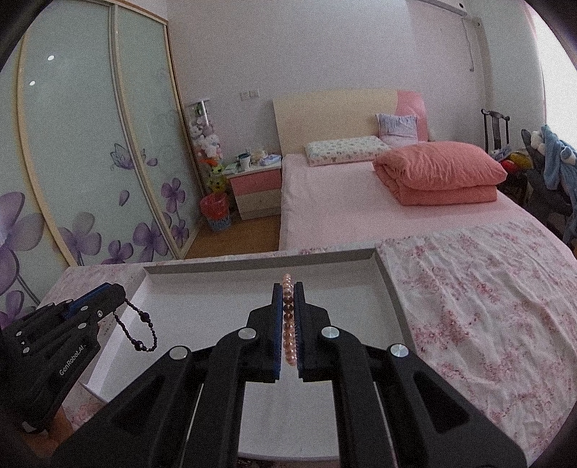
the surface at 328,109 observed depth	6 ft
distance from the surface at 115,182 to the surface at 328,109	6 ft
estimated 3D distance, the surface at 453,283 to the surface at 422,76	8 ft
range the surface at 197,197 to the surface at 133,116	4 ft
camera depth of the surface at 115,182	3 ft
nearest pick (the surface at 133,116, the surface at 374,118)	the surface at 133,116
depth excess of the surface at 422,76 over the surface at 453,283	4 ft
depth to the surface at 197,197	7 ft
